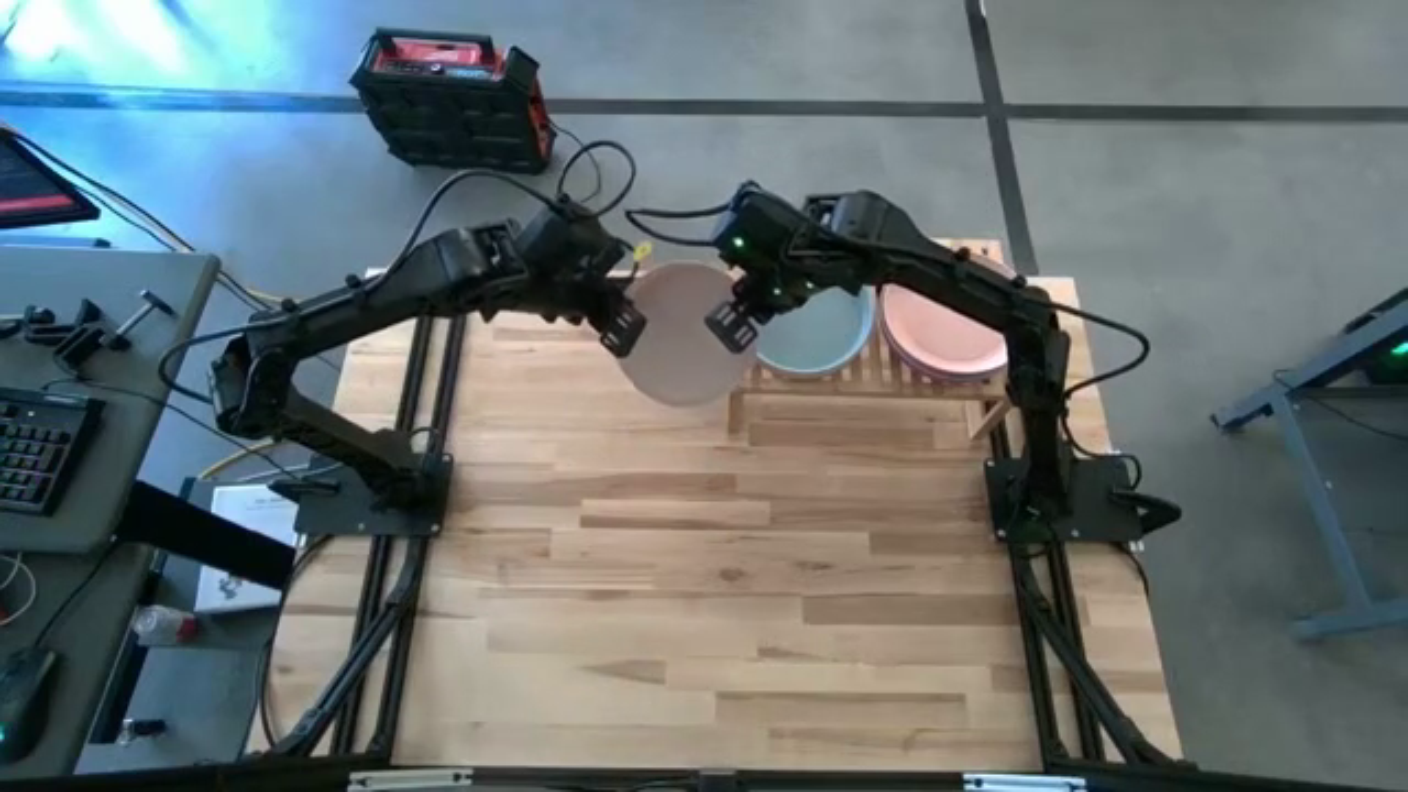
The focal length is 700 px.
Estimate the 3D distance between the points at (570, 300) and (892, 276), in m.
0.345
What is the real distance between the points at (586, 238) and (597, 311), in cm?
13.3
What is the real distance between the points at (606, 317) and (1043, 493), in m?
0.603
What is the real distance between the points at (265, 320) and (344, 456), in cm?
24.6
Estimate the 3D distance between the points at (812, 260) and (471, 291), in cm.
32.0
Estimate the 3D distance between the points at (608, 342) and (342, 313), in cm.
26.9
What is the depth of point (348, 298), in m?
0.656
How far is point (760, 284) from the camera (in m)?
0.778
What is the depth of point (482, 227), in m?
0.697
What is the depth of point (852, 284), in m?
0.691
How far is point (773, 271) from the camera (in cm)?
73.9
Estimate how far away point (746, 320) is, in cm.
77.3
